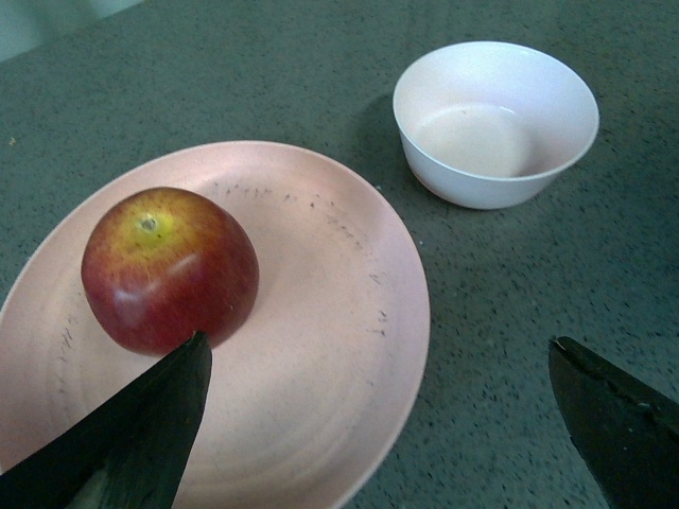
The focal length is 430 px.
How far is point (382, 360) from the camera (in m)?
0.21
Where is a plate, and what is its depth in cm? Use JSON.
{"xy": [314, 386], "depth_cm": 21.3}
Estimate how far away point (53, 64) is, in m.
0.39
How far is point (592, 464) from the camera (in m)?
0.09
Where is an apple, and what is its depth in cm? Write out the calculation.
Position in the image: (171, 267)
Edges: (82, 285), (255, 253)
Apparent size = sqrt((255 - 82)^2 + (285 - 253)^2) = 176 px
Physical size: about 7.6 cm
Depth = focal length * physical size / apparent size = 430 * 7.6 / 176 = 18.6 cm
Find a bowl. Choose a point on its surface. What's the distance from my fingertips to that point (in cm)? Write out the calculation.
Where the fingertips would meet: at (375, 350), depth: about 10.2 cm
Bowl: at (495, 117), depth: about 30.0 cm
Forward = object depth - fingertip depth = 30.0 - 10.2 = 19.8 cm
Right of the fingertips: about 10.3 cm
Down from the fingertips: about -12.4 cm
Distance = sqrt(forward^2 + right^2 + down^2) = sqrt(19.8^2 + 10.3^2 + (-12.4)^2) = 25.5 cm
